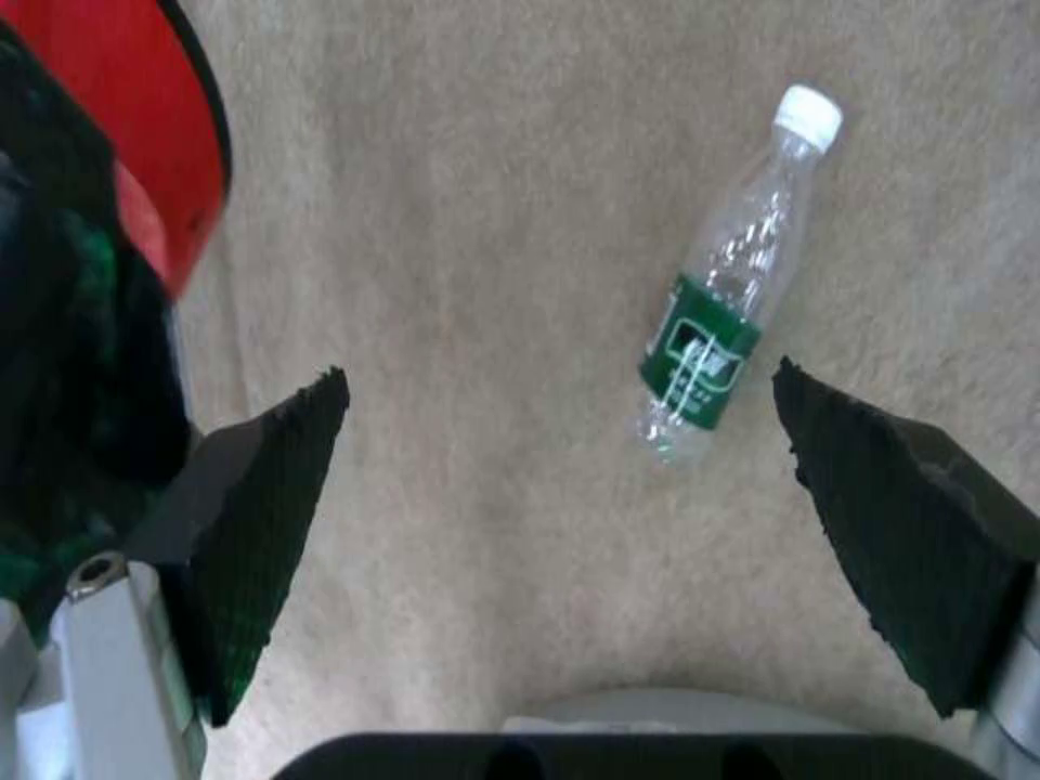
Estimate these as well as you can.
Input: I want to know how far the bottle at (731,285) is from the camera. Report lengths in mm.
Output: Roughly 310 mm.
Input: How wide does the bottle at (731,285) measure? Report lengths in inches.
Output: Roughly 2.4 in.
